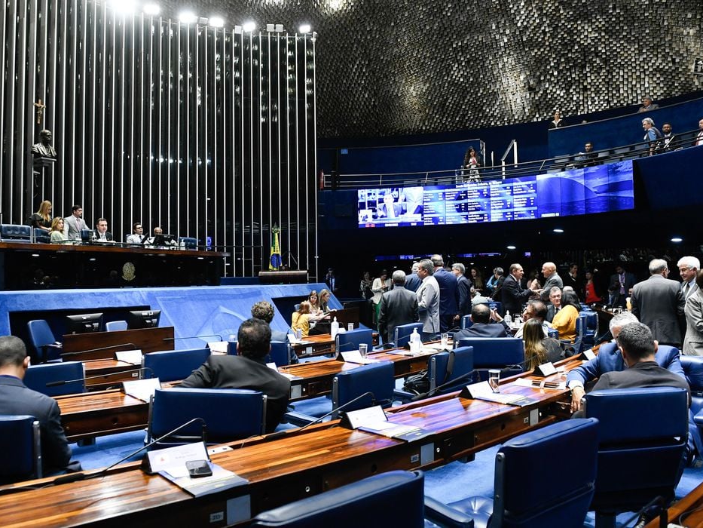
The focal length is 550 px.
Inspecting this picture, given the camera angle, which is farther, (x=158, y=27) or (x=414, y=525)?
(x=158, y=27)

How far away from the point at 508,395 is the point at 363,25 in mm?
16919

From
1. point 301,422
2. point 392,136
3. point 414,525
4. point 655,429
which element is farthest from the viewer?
point 392,136

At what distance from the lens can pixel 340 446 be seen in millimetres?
2128

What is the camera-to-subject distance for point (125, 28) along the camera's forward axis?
14.0 metres

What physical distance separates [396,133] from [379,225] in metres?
5.10

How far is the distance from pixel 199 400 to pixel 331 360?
2370 millimetres

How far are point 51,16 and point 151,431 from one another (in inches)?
537

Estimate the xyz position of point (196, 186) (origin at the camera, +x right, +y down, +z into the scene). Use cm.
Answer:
(-426, -212, 1496)

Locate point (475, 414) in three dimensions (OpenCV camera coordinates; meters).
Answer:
(0.58, 0.71, 2.65)

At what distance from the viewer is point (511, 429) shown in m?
2.75

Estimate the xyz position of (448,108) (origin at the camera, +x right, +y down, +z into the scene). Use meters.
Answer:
(2.98, -4.78, 17.32)

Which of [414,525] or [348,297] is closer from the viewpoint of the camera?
[414,525]

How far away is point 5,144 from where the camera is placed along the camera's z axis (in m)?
11.6

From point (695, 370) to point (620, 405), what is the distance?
197 cm

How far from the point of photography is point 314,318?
8.07m

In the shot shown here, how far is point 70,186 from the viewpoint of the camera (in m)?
12.8

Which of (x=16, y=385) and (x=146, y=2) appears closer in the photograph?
(x=16, y=385)

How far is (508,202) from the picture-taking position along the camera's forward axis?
1307 centimetres

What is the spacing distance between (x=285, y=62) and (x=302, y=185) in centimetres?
371

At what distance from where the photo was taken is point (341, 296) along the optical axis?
18.5 metres

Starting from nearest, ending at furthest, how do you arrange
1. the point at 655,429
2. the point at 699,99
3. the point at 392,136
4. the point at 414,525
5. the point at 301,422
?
the point at 414,525 → the point at 655,429 → the point at 301,422 → the point at 699,99 → the point at 392,136

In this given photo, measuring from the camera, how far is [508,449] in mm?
1531
